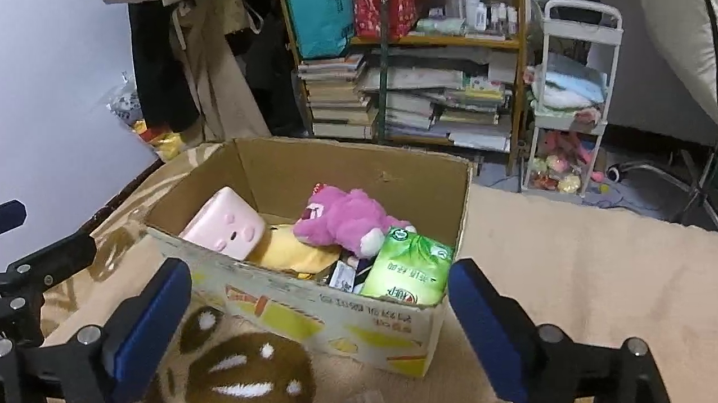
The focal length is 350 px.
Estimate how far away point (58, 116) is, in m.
0.921
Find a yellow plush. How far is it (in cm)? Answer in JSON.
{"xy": [288, 252], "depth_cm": 30.9}
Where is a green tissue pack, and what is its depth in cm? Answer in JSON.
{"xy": [409, 263], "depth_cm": 22.2}
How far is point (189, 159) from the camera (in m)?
0.601
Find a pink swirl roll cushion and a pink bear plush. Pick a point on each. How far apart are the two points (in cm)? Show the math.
Pink swirl roll cushion: at (226, 224), depth ≈ 27.9 cm
Pink bear plush: at (341, 216), depth ≈ 27.3 cm
Offset in the image plane ≈ 9.5 cm
Depth offset = 27.9 - 27.3 = 0.6 cm
Straight-line distance = sqrt(offset in the image plane^2 + depth offset^2) = sqrt(9.5^2 + 0.6^2) = 9.5 cm
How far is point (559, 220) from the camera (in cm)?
32.4
